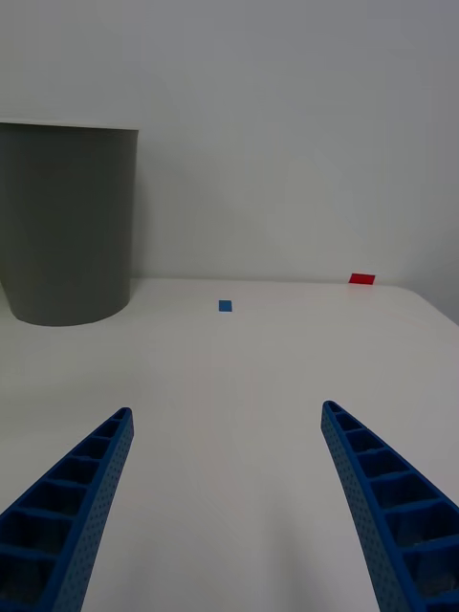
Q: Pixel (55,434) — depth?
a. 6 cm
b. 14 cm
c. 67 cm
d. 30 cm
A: d. 30 cm
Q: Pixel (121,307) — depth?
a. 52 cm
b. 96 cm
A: a. 52 cm
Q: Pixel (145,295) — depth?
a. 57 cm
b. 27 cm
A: a. 57 cm
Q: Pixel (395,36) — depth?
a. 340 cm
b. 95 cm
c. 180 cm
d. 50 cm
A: d. 50 cm
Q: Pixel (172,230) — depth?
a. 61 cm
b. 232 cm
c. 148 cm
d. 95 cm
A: a. 61 cm
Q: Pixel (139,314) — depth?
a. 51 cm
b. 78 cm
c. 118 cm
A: a. 51 cm
